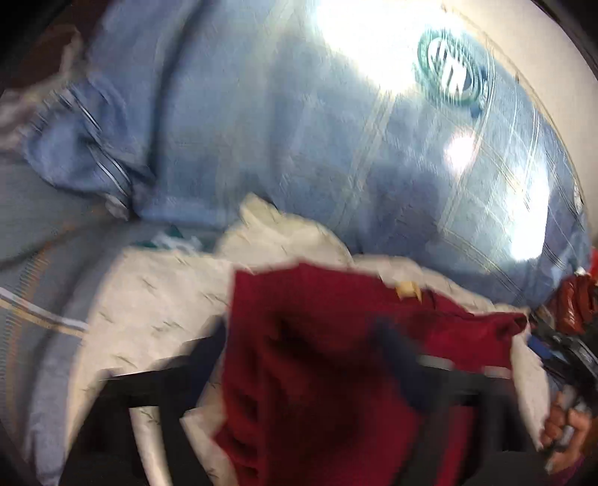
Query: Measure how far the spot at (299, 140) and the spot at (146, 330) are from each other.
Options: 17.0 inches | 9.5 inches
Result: 9.5 inches
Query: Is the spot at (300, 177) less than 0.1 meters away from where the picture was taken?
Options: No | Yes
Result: No
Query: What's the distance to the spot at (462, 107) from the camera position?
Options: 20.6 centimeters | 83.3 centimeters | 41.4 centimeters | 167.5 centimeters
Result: 20.6 centimeters
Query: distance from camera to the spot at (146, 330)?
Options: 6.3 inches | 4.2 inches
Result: 6.3 inches
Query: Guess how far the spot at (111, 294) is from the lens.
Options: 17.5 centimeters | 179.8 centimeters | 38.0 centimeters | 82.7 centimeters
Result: 17.5 centimeters
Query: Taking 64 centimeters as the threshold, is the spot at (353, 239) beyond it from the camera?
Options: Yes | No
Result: No
